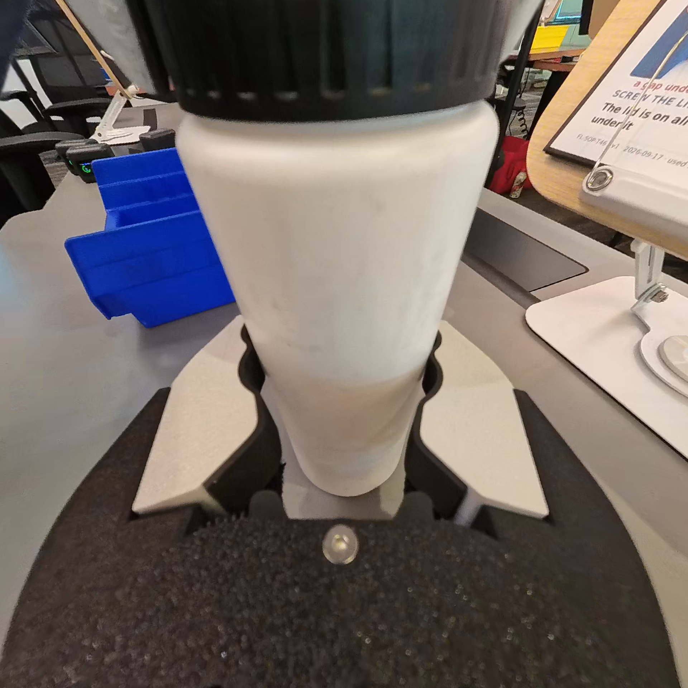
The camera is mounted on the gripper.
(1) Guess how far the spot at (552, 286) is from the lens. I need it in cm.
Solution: 31 cm.
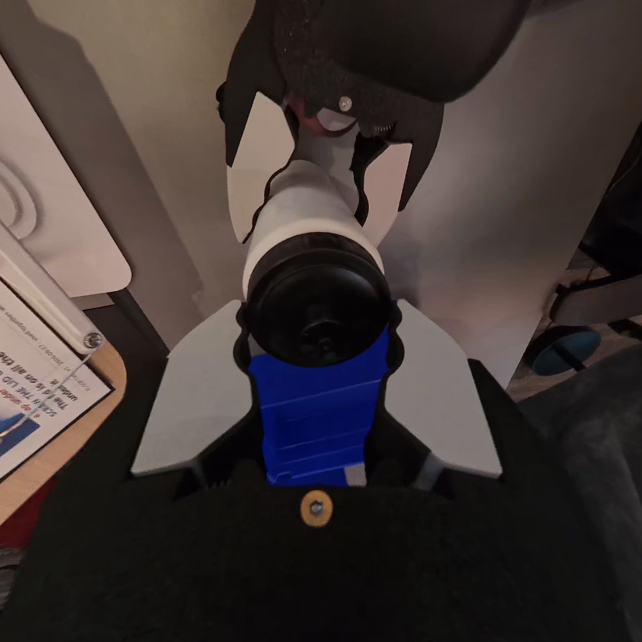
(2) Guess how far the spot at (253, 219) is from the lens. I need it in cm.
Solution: 18 cm.
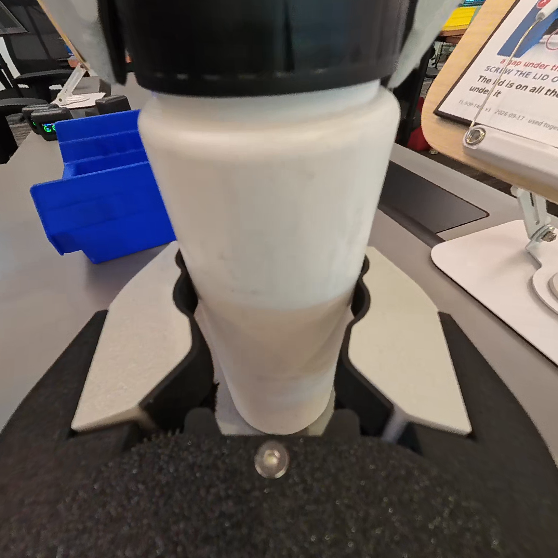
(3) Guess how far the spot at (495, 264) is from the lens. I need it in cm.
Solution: 28 cm.
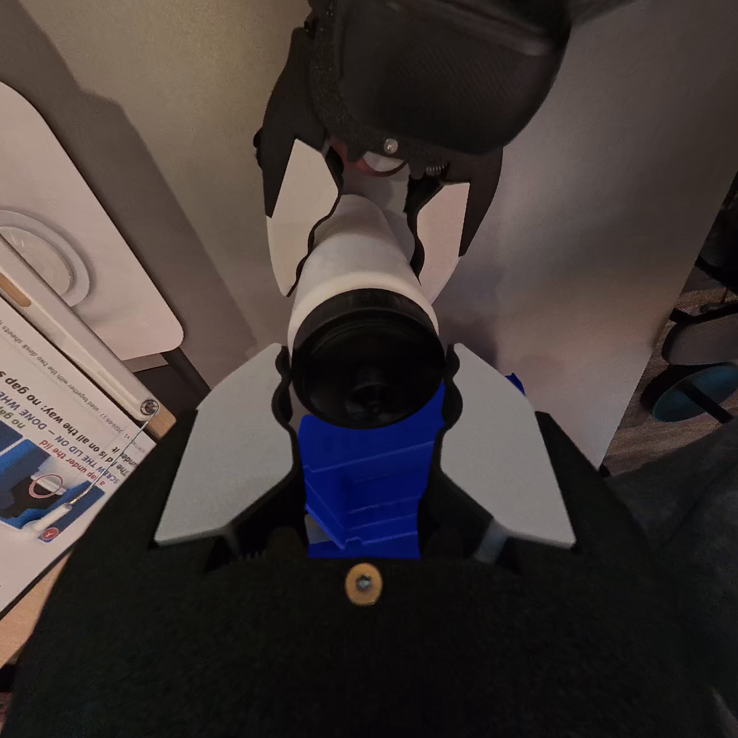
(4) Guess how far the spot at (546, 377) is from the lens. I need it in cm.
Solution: 43 cm.
